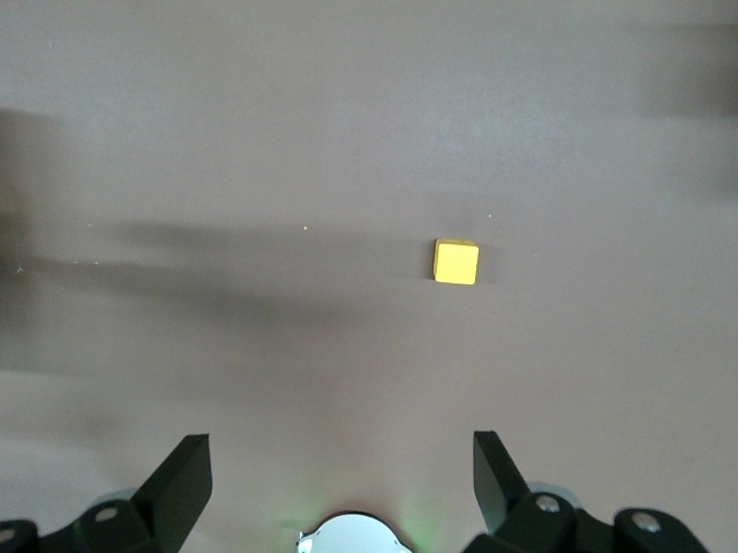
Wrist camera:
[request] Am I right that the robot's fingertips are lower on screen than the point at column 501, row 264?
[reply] Yes.
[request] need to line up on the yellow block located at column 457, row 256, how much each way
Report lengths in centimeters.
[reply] 12 centimetres right and 4 centimetres up to line up with the yellow block located at column 457, row 256.
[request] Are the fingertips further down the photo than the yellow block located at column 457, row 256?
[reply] Yes.
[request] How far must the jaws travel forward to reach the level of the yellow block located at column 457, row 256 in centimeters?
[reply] 40 centimetres ahead.
